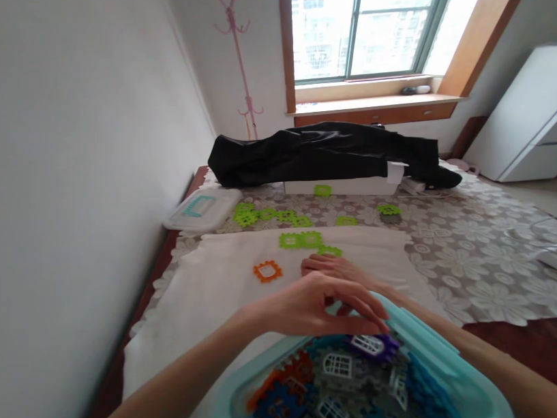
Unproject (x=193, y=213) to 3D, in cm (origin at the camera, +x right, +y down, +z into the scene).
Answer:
(-26.0, 1.5, 66.8)

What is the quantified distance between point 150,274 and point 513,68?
3.120 m

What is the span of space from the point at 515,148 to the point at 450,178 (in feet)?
6.313

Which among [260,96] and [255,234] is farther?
[260,96]

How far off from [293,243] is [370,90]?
2.270 meters

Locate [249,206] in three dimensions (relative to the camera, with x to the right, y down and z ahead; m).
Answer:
(-0.092, -0.012, 0.683)

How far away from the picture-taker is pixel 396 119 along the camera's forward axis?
73.84 inches

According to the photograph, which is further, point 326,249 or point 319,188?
point 319,188

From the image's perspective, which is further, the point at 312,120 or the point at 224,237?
the point at 312,120

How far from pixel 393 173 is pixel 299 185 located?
0.272 metres

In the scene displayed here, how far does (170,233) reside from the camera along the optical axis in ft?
2.027

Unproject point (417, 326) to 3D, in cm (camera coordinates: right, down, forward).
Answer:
(17.1, 19.1, 27.6)

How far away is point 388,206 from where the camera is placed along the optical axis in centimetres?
62.7

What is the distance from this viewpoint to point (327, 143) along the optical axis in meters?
0.584

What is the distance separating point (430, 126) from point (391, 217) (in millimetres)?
1910

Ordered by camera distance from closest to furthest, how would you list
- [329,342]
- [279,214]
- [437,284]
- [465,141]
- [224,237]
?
[329,342]
[437,284]
[224,237]
[279,214]
[465,141]

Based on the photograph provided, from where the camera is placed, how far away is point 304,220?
60.6 centimetres

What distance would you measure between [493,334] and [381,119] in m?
2.105

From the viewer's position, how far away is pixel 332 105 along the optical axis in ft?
6.419

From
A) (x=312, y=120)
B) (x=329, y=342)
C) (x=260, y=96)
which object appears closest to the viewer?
(x=329, y=342)

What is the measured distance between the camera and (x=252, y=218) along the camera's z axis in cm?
62.5

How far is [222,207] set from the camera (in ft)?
2.251

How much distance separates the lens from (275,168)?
634mm
